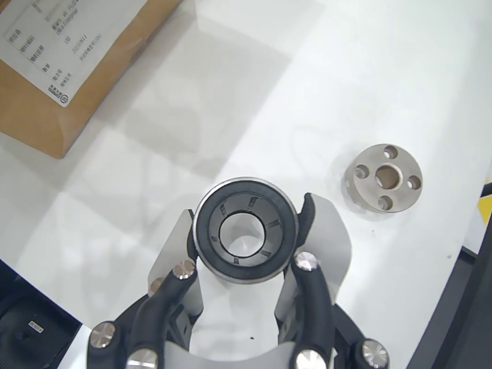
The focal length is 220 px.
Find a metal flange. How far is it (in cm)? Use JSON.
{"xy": [383, 177], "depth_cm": 17.4}
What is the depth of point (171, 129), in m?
0.210
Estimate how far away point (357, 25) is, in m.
0.216
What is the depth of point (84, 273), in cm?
19.6
